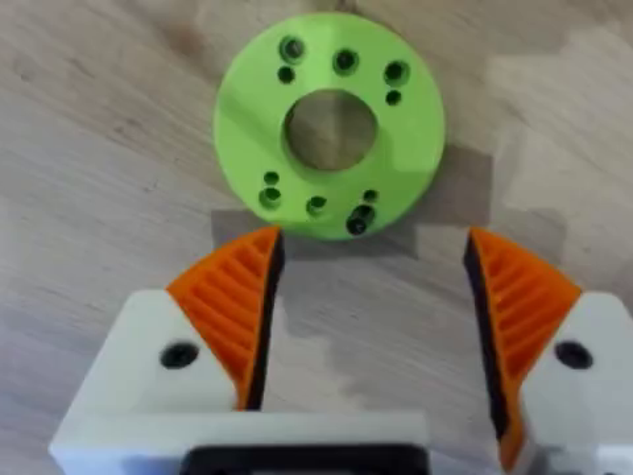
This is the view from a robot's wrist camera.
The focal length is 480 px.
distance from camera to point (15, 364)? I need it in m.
~0.260 m
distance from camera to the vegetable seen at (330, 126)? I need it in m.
~0.203 m
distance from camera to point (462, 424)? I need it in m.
~0.272 m
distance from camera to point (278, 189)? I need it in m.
~0.195 m
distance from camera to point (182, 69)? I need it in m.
~0.197 m
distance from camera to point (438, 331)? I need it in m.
~0.247 m
